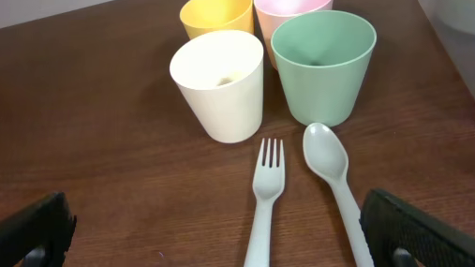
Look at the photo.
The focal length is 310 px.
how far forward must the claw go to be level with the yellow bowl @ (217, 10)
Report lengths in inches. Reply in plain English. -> The gripper's remaining advance to be level with the yellow bowl @ (217, 10) is 11.2 in.
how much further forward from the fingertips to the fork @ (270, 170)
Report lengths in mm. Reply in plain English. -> The approach-axis offset between the TCP and the fork @ (270, 170) is 132 mm.
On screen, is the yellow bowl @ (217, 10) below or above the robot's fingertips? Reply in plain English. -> The yellow bowl @ (217, 10) appears above the robot's fingertips in the image.
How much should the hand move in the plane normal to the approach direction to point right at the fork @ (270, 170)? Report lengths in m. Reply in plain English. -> To center the fork @ (270, 170) on the tool axis, the gripper moves 0.042 m right and 0.093 m down.
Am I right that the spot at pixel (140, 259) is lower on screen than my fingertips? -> Yes.
